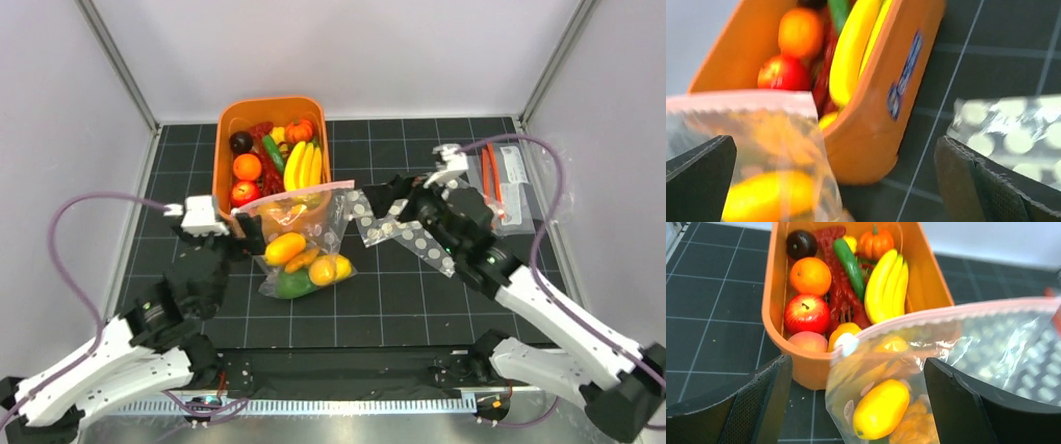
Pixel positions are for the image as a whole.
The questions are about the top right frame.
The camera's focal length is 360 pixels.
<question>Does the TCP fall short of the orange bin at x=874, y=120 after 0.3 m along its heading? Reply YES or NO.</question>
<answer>NO</answer>
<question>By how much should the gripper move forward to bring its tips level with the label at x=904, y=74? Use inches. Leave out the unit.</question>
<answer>8.5</answer>
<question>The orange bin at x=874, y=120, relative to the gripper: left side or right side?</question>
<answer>right</answer>
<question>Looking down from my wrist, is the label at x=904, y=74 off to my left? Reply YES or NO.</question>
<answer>NO</answer>
